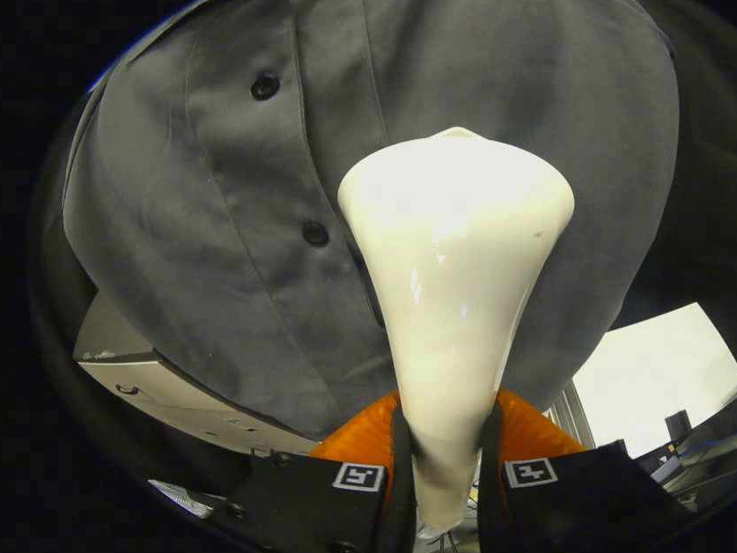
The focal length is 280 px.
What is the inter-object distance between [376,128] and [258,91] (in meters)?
0.07

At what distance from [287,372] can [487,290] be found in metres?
0.21

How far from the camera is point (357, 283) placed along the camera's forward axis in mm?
182

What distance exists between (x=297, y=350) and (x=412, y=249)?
16.2 centimetres

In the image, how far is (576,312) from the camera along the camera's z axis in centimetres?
18.5

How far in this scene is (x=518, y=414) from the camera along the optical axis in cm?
9.7

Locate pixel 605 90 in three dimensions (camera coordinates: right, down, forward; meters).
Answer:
(0.126, -0.128, 0.083)

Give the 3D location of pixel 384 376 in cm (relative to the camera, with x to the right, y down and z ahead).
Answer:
(0.9, 9.8, 23.1)

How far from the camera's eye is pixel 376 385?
0.788 feet

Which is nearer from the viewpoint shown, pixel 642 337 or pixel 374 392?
pixel 374 392

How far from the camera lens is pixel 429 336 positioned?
0.11m

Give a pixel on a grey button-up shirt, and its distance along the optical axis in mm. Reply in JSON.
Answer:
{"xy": [227, 210], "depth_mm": 157}

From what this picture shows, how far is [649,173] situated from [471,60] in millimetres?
149

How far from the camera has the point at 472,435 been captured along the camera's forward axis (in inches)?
3.87

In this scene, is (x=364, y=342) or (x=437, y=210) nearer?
(x=437, y=210)

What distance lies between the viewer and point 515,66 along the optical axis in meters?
0.09

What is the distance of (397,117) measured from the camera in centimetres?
12.3

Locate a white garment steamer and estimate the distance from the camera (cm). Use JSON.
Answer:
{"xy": [452, 271], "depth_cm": 10.3}

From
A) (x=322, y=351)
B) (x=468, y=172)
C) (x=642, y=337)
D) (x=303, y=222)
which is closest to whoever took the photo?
(x=468, y=172)
